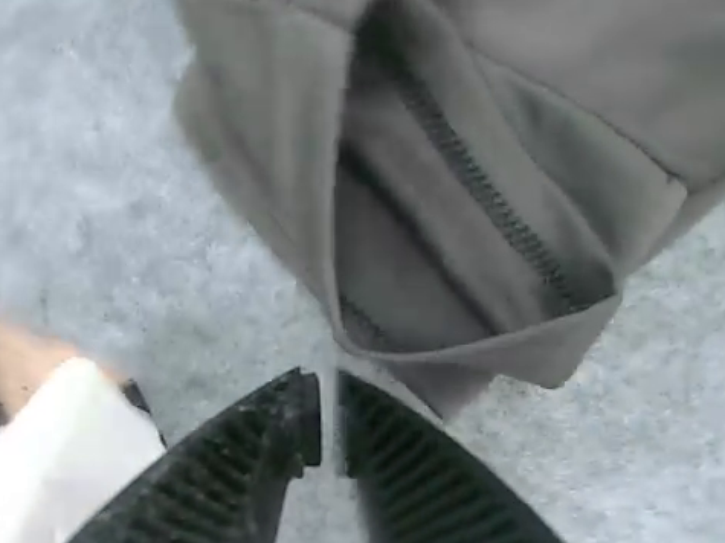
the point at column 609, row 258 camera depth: 176 mm.
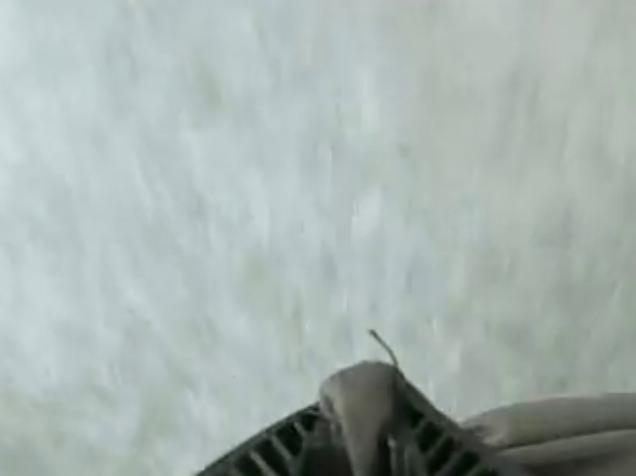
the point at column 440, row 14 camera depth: 315 mm.
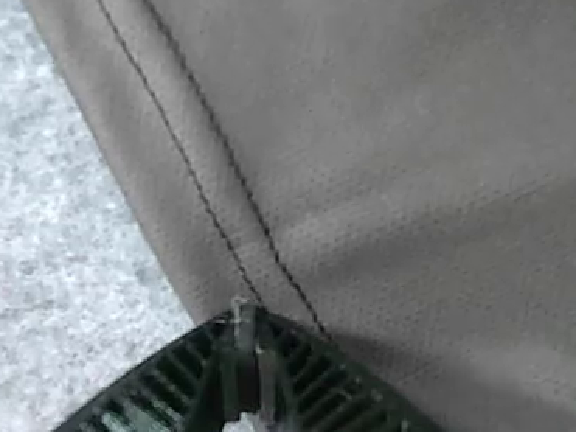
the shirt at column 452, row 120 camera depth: 114 mm.
